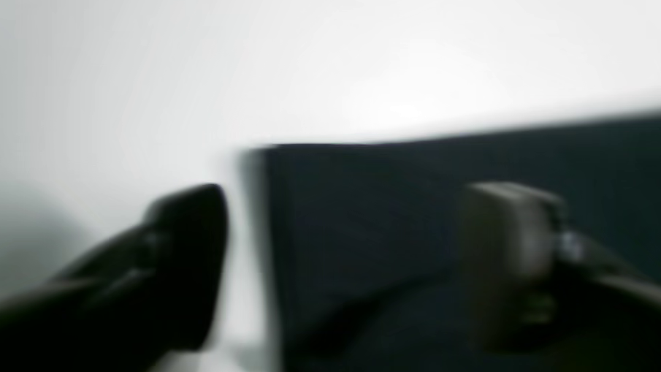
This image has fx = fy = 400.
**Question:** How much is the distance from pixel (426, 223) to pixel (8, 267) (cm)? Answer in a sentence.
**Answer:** Pixel (8, 267) lies at a distance from pixel (426, 223) of about 22.4 centimeters.

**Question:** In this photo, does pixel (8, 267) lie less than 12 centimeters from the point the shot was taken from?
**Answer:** no

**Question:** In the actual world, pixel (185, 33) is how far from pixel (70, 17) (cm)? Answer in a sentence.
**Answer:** The distance from pixel (185, 33) to pixel (70, 17) is 6.7 centimeters.

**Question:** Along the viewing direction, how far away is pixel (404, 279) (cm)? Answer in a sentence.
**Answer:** From the lens, pixel (404, 279) is about 21.2 centimeters away.

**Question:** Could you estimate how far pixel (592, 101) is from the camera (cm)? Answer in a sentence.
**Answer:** Judging by eye, pixel (592, 101) is 22.9 centimeters from the camera.

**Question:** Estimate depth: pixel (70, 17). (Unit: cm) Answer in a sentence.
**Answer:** From the viewpoint of this photo, pixel (70, 17) is 24.0 centimeters away.

